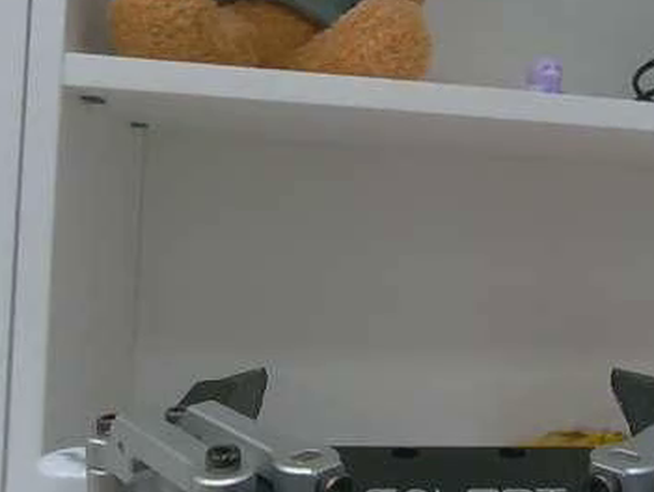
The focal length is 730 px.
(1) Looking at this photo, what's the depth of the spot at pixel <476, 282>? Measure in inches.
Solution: Looks like 26.5 inches.
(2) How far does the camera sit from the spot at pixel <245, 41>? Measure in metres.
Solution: I'd say 0.493 metres.
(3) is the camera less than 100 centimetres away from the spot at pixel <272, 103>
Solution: yes
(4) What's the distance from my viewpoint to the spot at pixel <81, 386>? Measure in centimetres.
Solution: Roughly 50.1 centimetres from the viewpoint.
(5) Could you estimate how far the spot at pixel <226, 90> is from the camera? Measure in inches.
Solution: 16.5 inches.
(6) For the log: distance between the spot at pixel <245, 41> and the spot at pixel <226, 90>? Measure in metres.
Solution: Close to 0.089 metres.
